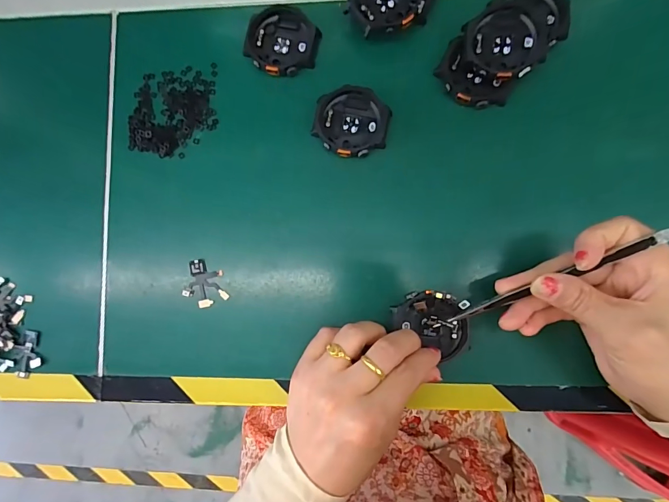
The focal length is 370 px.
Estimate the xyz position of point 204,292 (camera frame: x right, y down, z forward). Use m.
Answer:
(-0.097, 0.031, 0.268)

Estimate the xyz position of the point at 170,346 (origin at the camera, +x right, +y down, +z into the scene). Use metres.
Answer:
(-0.123, 0.070, 0.265)

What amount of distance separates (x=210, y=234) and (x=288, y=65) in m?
0.138

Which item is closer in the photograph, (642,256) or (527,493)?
(642,256)

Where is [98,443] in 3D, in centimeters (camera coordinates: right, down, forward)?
(-69.8, 56.7, 103.2)

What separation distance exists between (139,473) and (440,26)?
4.150 feet

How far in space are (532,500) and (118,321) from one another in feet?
1.431

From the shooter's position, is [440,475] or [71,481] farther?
[71,481]

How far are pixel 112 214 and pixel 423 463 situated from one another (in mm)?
364

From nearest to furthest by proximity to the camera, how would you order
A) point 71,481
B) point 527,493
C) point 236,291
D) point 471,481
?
point 236,291
point 471,481
point 527,493
point 71,481

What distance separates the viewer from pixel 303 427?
0.735 ft

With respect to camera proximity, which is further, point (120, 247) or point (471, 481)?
point (471, 481)

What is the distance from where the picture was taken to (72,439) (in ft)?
3.454

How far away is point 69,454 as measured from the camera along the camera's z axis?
1071mm

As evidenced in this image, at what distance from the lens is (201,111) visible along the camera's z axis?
0.283 m

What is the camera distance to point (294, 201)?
0.902ft

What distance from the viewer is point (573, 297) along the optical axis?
0.211 meters

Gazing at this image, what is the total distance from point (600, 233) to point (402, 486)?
0.933 ft

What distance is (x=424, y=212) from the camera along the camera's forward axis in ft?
0.980

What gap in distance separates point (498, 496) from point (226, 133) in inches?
15.70

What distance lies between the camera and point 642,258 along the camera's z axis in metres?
0.205

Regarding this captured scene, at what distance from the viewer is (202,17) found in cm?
29.9

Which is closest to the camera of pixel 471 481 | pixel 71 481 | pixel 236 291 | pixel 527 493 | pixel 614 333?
pixel 614 333
